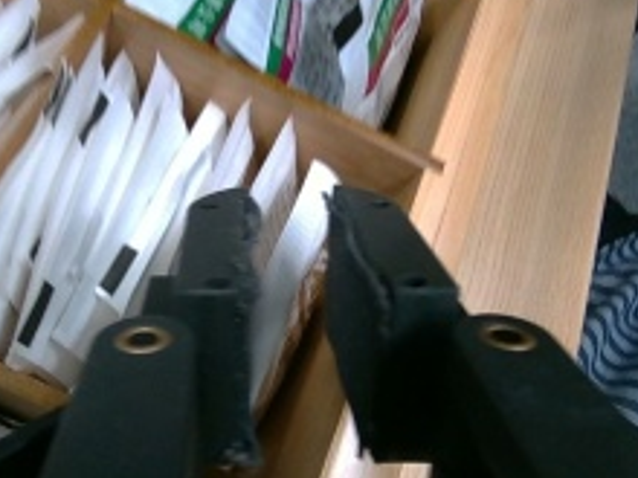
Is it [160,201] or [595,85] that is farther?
[595,85]

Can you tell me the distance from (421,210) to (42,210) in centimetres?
6.7

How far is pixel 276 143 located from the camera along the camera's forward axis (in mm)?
123

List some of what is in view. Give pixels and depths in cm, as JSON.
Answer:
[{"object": "box wall", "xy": [442, 65], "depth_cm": 15.1}, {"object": "outermost white sachet", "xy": [300, 239], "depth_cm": 10.8}]

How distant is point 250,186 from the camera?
126mm

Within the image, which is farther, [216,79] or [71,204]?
[216,79]

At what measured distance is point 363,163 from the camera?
0.127 meters

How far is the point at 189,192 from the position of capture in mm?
115

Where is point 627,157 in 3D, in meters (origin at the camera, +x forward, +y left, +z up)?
(1.312, -0.599, 0.158)

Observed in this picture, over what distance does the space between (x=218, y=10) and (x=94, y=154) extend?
0.046 meters

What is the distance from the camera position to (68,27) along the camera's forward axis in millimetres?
111

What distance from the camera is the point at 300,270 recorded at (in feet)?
0.348

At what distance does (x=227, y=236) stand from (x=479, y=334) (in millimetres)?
35

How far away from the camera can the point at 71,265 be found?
9.5 cm

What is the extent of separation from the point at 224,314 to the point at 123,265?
0.127ft

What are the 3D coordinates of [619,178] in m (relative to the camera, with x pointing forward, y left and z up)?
(1.281, -0.569, 0.116)

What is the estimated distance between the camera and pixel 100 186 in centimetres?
10.2

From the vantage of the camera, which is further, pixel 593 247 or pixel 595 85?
pixel 595 85
